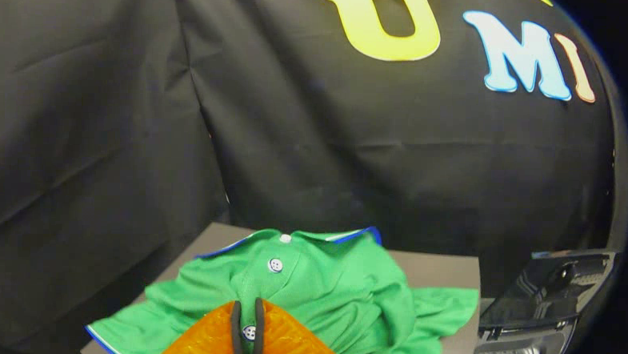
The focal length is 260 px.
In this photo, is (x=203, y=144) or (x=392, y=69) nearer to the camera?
(x=392, y=69)

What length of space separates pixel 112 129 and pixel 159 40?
0.355 meters

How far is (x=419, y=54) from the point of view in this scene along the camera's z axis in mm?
639

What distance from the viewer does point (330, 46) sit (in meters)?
0.675

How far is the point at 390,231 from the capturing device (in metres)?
0.908

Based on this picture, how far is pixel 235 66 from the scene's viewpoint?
0.707 m

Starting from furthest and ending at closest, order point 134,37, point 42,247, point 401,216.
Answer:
1. point 401,216
2. point 134,37
3. point 42,247

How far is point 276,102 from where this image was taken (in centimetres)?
76.5

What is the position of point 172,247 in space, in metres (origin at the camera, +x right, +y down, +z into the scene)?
(-0.433, 0.251, 0.699)

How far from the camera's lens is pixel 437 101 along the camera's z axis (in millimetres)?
684

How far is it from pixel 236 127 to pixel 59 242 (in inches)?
25.84

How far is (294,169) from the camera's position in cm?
86.7

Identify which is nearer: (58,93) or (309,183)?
(58,93)

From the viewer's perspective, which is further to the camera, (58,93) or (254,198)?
(254,198)

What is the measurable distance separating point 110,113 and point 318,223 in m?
0.802

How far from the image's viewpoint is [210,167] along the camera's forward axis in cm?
80.1

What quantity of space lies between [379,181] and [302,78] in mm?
435

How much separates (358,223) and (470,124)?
0.553 meters

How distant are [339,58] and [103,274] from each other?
0.979 metres

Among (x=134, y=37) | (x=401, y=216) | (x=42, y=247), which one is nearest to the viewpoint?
(x=42, y=247)

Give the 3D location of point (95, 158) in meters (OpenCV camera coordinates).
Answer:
(-0.539, -0.071, 0.491)

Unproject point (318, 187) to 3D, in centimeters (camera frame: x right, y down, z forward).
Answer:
(1.7, 3.8, 89.3)

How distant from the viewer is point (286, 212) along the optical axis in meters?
0.941
